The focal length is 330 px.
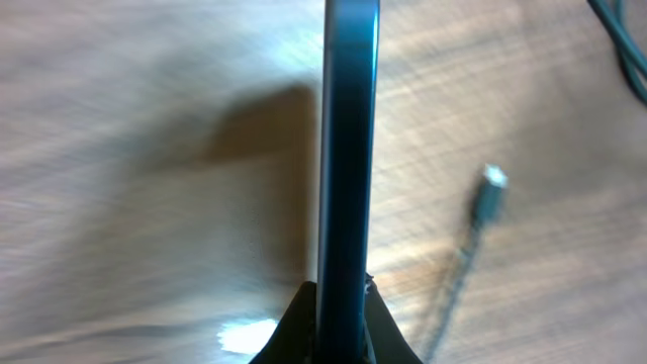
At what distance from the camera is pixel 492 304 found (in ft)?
0.626

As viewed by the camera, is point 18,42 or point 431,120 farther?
point 431,120

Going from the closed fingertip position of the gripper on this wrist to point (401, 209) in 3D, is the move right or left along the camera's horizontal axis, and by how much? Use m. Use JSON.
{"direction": "right", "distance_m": 0.040}

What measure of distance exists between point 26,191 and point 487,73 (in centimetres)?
21.0

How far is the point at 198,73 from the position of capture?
13.3cm

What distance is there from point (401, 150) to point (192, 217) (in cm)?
10.2

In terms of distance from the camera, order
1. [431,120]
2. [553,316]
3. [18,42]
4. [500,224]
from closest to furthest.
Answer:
[18,42] → [431,120] → [500,224] → [553,316]

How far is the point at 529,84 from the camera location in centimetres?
17.4

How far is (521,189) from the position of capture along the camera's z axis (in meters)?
0.183

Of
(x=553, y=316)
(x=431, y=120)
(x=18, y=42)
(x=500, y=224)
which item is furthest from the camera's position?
(x=553, y=316)

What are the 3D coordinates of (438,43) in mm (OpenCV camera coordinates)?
(55, -67, 157)

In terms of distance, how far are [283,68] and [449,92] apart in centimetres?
8.3

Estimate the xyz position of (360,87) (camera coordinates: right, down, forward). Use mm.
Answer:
(6, -15, 52)

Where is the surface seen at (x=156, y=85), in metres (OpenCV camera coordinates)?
(-0.067, -0.039, 0.130)

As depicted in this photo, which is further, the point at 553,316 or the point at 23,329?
the point at 553,316

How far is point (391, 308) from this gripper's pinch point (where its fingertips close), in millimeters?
93

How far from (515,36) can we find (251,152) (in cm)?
14.6

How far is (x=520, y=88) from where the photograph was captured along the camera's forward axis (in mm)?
173

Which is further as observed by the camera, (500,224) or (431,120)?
(500,224)

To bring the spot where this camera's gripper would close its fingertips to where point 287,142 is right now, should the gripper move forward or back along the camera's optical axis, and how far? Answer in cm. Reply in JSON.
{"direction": "forward", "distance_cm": 5.1}

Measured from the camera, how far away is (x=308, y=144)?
149 mm

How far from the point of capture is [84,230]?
0.431 feet

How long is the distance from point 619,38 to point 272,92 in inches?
7.71

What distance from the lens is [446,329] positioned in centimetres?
18.5

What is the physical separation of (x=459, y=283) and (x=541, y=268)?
5.7 centimetres

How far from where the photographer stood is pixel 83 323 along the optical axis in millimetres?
137

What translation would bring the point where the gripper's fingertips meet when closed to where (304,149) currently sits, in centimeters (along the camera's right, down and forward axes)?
(-0.8, -4.9, 5.4)
